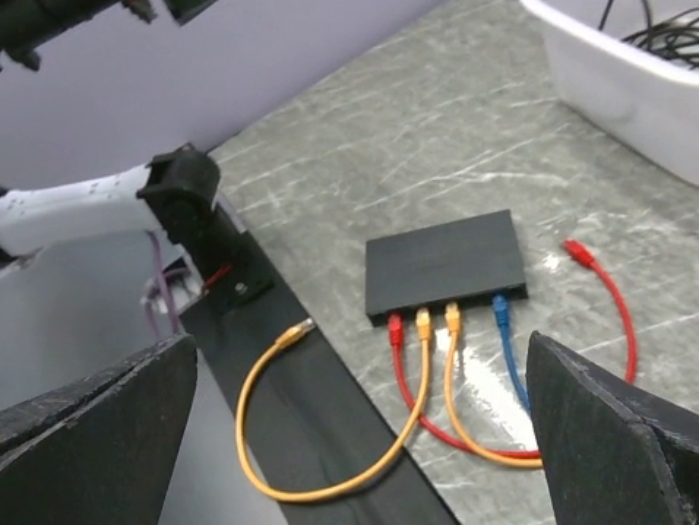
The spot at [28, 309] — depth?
Roughly 81.1 centimetres.
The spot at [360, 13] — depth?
Roughly 96.8 centimetres.
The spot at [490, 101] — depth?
Roughly 75.7 centimetres.
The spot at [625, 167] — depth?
Roughly 60.8 centimetres.
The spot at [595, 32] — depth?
Roughly 52.8 centimetres.
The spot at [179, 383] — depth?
Roughly 13.9 centimetres.
